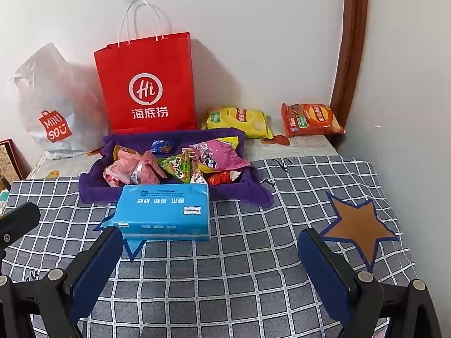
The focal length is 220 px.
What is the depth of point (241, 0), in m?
0.442
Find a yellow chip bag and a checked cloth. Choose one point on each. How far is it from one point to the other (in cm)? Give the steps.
Yellow chip bag: pixel (236, 121), depth ≈ 58.3 cm
Checked cloth: pixel (224, 300), depth ≈ 26.9 cm
Difference in the image plane ≈ 31.5 cm
Depth difference = 58.3 − 26.9 = 31.4 cm
Straight-line distance = √(difference in the image plane² + depth difference²) = √(31.5² + 31.4²) = 44.5 cm
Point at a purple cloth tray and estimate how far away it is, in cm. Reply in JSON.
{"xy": [92, 189], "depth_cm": 40.0}
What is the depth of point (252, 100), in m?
0.640
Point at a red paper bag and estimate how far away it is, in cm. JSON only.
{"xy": [147, 85], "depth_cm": 48.3}
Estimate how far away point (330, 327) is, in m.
0.217
